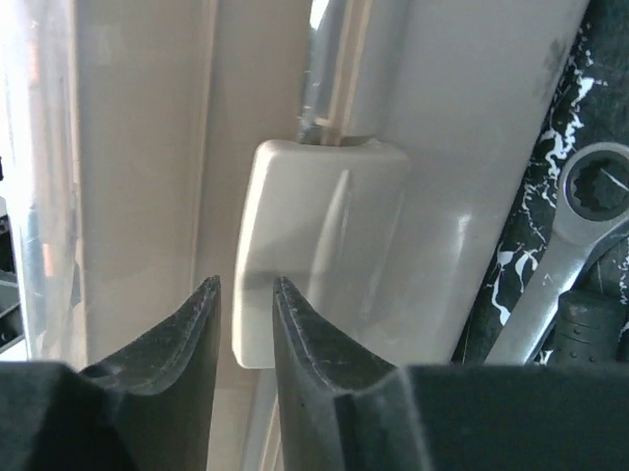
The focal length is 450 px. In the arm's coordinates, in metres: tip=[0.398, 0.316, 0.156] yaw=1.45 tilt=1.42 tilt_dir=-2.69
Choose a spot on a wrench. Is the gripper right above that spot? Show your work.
Wrench: pixel (591, 229)
Where the gripper would land: (266, 283)
Offset right in the image ≈ 0.022 m
Offset up in the image ≈ 0.019 m
Image right, in the arm's axes = (cos(yaw), sin(yaw)) = (cos(1.45), sin(1.45)) = (0.121, 0.993)
Image up, in the arm's axes = (-sin(yaw), cos(yaw)) = (-0.993, 0.121)
Move = offset right * image right + offset up * image up = 0.022 * (0.121, 0.993) + 0.019 * (-0.993, 0.121) = (-0.016, 0.024) m
New position = tip + move = (0.398, 0.316) + (-0.016, 0.024) = (0.382, 0.340) m
Length of the move = sqrt((-0.016)^2 + 0.024^2) = 0.029 m
Lined up (within 0.02 m)? 0.029 >= 0.02, so no
